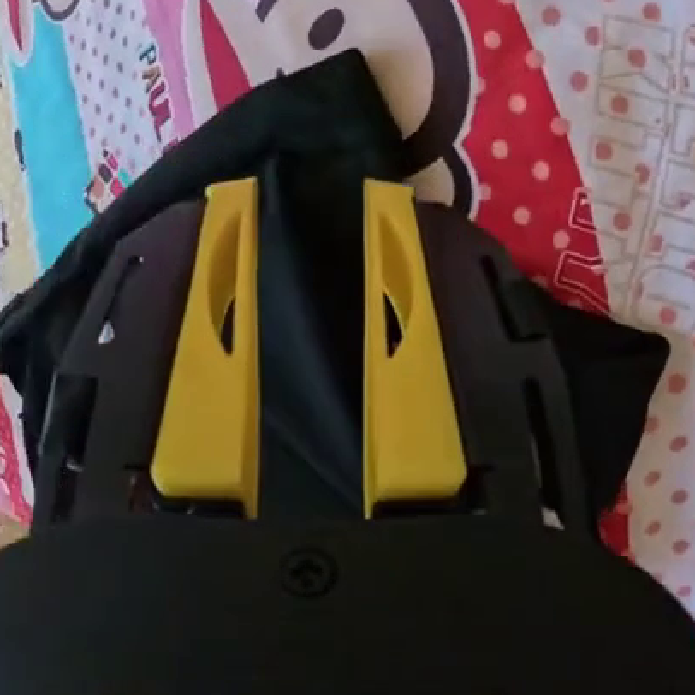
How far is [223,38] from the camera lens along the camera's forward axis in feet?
0.725

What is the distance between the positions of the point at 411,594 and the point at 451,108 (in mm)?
183

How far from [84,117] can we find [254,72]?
0.570ft

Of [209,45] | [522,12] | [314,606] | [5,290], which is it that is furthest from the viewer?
[5,290]

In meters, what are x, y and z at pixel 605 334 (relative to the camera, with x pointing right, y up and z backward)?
(0.099, 0.000, -0.176)

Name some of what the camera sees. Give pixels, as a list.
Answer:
- black long sleeve (302, 118)

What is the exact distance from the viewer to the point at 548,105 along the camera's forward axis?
164mm

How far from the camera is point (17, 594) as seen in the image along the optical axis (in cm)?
4.8

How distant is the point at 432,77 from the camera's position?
0.180 metres

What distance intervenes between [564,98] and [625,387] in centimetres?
11.3

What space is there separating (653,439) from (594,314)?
0.207ft

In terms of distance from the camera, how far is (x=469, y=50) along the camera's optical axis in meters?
0.168

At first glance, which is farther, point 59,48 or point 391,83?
point 59,48

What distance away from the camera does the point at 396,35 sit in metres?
0.179

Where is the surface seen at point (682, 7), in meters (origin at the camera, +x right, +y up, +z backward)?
(0.132, 0.114, -0.125)

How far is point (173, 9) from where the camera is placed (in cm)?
23.1

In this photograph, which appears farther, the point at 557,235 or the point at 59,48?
the point at 59,48

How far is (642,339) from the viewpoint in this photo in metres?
0.173
